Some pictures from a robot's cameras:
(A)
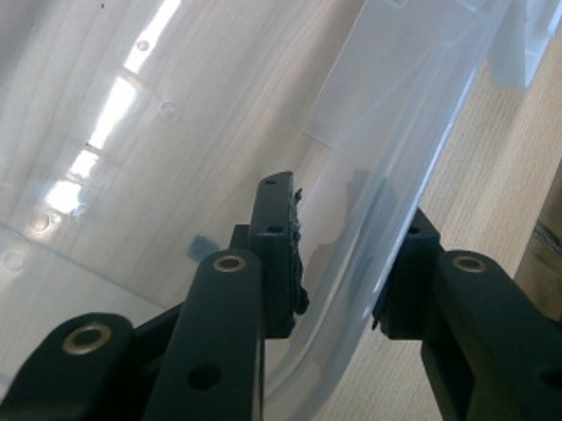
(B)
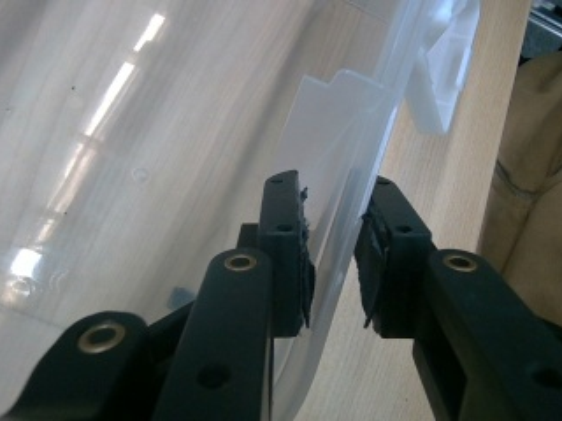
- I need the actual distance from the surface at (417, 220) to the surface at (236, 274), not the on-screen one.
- 4.2 centimeters.
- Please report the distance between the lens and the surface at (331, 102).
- 8.6 centimeters.
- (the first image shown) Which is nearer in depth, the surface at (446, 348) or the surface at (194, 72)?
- The surface at (446, 348).
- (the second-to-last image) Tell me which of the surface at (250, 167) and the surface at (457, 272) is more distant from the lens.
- The surface at (250, 167).
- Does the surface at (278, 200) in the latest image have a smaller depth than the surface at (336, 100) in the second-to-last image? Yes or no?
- Yes.
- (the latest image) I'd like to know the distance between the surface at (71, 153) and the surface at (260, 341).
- 15.6 centimeters.
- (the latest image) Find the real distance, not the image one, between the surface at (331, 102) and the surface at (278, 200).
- 2.6 centimeters.
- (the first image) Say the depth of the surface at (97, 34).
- 16.3 centimeters.
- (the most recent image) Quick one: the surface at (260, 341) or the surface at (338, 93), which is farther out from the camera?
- The surface at (338, 93).
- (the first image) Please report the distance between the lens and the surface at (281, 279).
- 8.2 centimeters.
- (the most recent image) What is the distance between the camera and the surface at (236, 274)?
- 7.3 centimeters.
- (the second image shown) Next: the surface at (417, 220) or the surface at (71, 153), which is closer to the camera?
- The surface at (417, 220).
